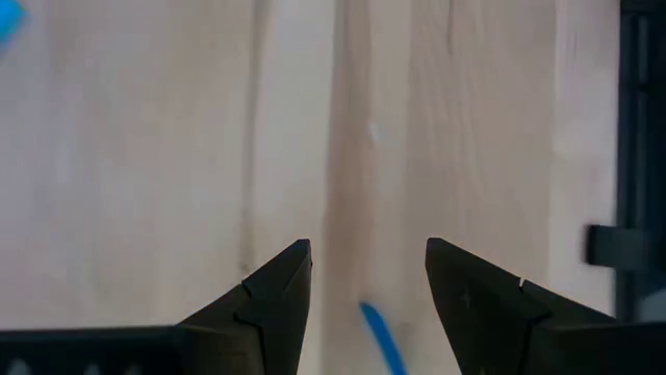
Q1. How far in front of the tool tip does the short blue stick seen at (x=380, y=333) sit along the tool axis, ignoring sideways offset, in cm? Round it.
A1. 6 centimeters

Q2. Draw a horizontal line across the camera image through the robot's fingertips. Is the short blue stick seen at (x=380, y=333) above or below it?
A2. Below

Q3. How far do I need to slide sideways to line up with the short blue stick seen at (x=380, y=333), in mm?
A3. Right: 16 millimeters

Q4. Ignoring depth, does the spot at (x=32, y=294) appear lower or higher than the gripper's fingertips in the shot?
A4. Lower

